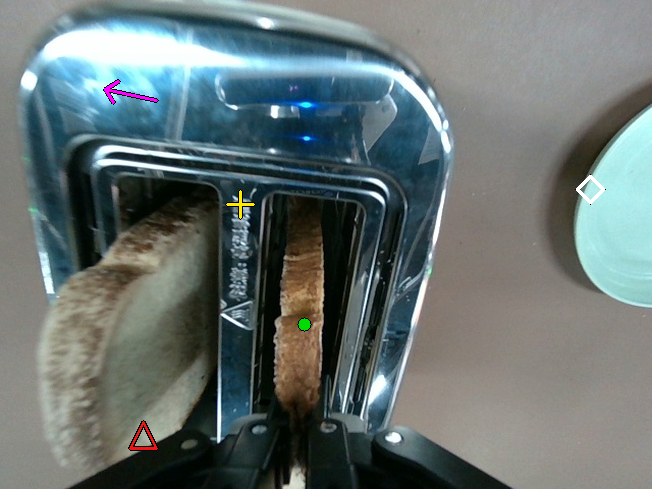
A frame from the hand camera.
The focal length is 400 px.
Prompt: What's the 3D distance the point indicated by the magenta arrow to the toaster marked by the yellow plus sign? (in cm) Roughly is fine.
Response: I get 5cm.

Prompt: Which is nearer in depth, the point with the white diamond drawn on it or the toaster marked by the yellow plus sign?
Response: The toaster marked by the yellow plus sign is closer.

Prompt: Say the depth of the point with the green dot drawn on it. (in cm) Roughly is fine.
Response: Roughly 14cm from the viewpoint.

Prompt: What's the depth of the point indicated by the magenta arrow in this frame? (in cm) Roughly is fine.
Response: Maybe 12cm.

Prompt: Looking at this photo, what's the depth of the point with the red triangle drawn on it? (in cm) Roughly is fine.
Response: Its depth is about 15cm.

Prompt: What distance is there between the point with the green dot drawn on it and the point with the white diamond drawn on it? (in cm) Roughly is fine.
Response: Roughly 29cm in a straight line.

